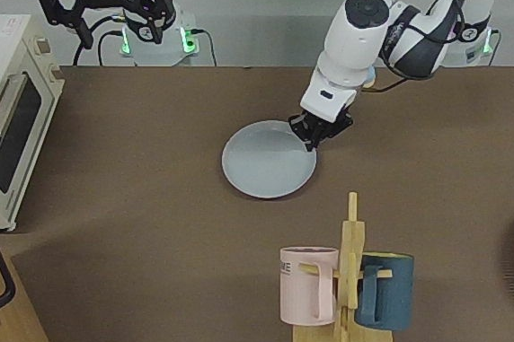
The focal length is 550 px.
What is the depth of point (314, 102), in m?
0.898
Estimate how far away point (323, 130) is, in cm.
105.1
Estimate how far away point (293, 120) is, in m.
1.016
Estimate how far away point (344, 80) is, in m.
0.893
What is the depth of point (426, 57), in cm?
88.3
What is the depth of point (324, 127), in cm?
103.9
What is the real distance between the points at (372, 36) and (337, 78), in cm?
9.9
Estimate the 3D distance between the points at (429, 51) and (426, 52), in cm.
0.5
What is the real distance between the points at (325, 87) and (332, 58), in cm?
5.6
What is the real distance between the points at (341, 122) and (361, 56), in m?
0.223
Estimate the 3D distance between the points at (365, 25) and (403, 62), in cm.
11.8
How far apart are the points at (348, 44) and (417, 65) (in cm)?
13.0
